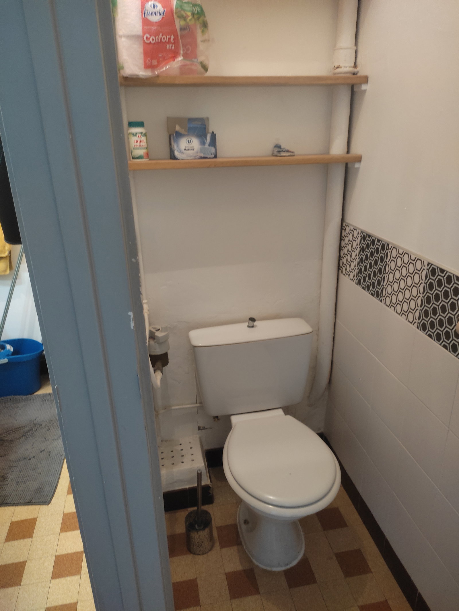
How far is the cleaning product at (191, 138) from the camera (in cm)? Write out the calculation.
Opposite edges: (169, 138), (216, 138)
Physical size parallel to the image plane: about 15.5 cm
Size in pixels = 216 - 169 = 47 px
Focal length: about 460 px
Depth = focal length * physical size / size in pixels = 460 * 15.5 / 47 = 151.7 cm
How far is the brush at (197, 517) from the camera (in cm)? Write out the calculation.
Opposite edges: (197, 469), (205, 553)
Physical size parallel to the image plane: about 30.4 cm
Size in pixels = sqrt((205 - 197)^2 + (553 - 469)^2) = 84 px
Depth = focal length * physical size / size in pixels = 460 * 30.4 / 84 = 166.5 cm
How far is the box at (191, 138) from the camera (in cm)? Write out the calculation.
Opposite edges: (168, 138), (215, 138)
Physical size parallel to the image plane: about 15.5 cm
Size in pixels = 215 - 168 = 47 px
Depth = focal length * physical size / size in pixels = 460 * 15.5 / 47 = 151.7 cm
